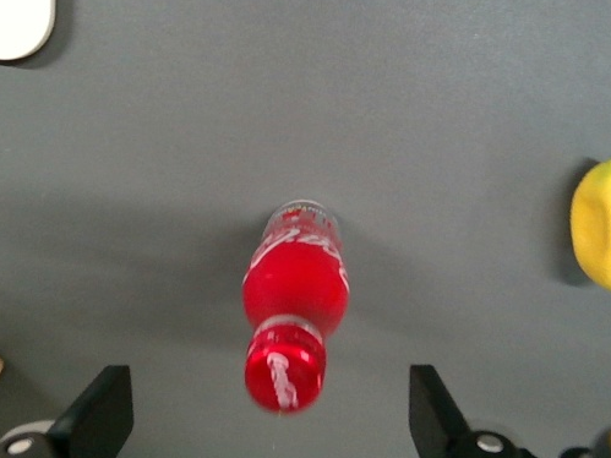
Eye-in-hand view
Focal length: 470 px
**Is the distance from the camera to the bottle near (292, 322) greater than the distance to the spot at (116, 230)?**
No.

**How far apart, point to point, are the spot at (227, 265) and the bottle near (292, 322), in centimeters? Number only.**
17.8

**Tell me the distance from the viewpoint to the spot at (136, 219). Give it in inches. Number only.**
13.1

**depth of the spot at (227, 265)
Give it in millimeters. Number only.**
338

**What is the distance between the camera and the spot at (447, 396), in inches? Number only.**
4.6

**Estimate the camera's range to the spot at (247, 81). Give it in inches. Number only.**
12.0

